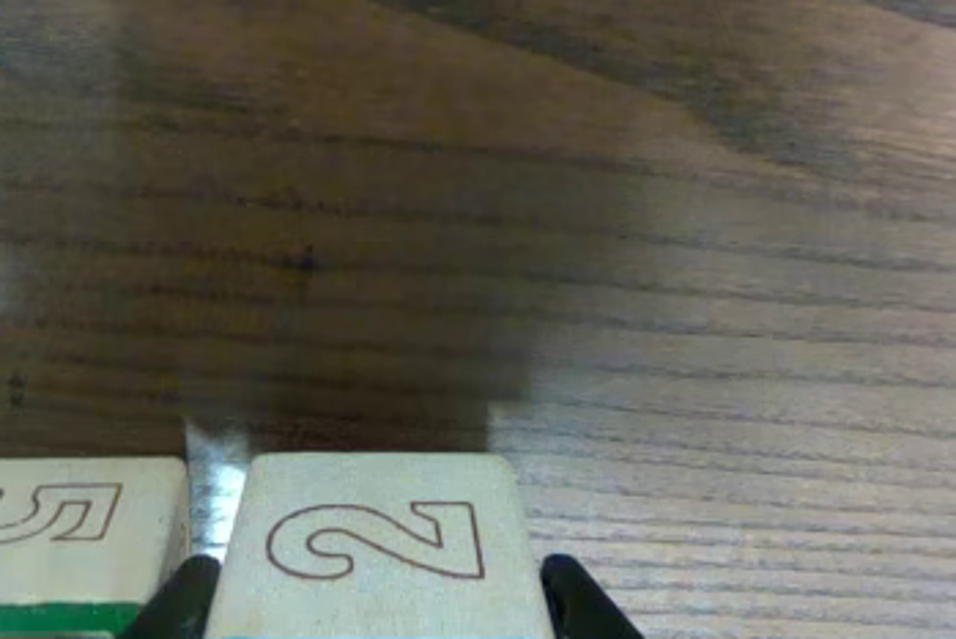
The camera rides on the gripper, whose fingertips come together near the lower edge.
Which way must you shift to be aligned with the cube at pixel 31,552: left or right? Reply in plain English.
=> The lateral correction needed for the cube at pixel 31,552 is to the left.
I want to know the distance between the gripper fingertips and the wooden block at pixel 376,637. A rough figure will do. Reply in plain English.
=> The gap between the jaw tips and the wooden block at pixel 376,637 is about 0.02m.
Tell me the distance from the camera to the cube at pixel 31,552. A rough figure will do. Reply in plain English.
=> From the viewpoint of this photo, the cube at pixel 31,552 is 0.09m away.
